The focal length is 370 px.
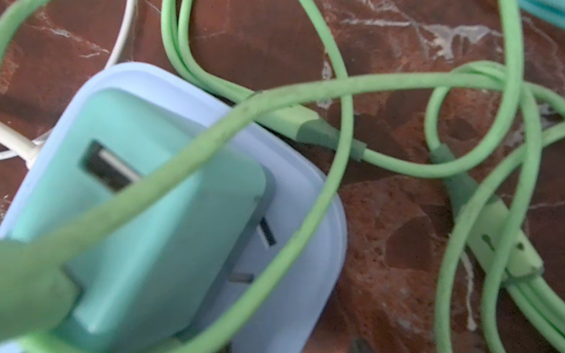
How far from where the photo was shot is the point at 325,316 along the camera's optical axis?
12.9cm

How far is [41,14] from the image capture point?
0.159m

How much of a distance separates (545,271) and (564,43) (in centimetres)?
6.7

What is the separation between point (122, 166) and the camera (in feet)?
0.199

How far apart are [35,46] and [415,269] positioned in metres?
0.173

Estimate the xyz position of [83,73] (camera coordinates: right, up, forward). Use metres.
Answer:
(-0.082, 0.041, 0.153)

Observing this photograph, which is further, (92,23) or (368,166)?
(92,23)

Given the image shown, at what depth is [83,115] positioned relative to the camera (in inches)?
2.46

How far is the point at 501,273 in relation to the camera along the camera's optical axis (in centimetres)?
10.6

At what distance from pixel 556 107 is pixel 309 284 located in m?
0.088

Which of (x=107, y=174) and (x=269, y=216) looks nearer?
(x=107, y=174)

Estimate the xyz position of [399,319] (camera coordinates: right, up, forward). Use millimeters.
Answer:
(37, -42, 124)

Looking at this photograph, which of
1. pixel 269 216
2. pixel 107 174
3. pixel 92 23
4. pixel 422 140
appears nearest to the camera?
pixel 107 174

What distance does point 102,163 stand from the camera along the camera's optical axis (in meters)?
0.061

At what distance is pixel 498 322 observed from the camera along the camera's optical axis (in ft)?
0.386

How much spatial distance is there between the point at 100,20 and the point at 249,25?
0.215 ft

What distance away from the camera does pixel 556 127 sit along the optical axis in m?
0.104

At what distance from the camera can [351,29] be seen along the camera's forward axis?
0.425 feet

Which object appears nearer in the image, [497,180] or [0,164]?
[497,180]

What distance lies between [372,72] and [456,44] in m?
0.028

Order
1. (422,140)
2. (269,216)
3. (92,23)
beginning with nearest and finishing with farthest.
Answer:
(269,216)
(422,140)
(92,23)

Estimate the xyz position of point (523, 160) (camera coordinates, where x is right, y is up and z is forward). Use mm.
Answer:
(65, 4, 101)
